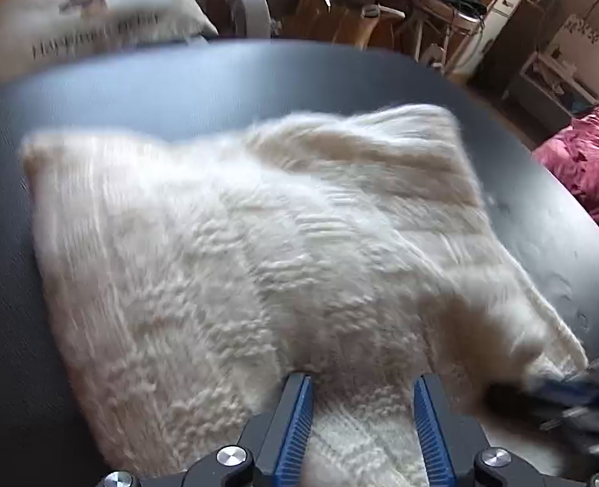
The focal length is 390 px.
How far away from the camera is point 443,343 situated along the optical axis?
151mm

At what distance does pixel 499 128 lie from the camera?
495 millimetres

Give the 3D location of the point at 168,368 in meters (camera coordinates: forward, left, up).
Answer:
(0.122, 0.046, -0.041)

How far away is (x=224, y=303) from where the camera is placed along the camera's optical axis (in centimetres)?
13.3

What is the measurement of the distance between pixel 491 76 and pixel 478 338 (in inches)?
103.27

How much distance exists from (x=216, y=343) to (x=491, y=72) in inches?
106.24

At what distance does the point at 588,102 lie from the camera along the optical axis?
1.835 m

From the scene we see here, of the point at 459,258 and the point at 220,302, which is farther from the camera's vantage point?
the point at 459,258

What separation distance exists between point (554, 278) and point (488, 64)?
2.453m

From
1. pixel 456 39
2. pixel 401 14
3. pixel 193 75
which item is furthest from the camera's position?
pixel 456 39

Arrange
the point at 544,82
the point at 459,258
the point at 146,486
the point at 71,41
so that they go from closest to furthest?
the point at 146,486 → the point at 459,258 → the point at 71,41 → the point at 544,82

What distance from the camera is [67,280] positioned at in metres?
0.133

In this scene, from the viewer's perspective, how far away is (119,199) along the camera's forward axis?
15.2 cm

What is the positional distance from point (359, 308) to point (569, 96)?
8.597 feet

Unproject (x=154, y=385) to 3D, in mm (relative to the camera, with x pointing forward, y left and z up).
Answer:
(119, 51, -47)

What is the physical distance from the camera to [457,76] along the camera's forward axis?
1.914 metres

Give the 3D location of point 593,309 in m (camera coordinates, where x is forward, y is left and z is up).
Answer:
(0.301, -0.294, -0.061)

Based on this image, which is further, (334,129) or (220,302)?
(334,129)

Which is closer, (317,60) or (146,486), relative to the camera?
(146,486)

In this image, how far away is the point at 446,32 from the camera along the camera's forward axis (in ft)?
4.832

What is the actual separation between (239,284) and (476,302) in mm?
105

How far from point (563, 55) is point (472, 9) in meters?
1.080

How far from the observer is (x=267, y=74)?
37.7cm
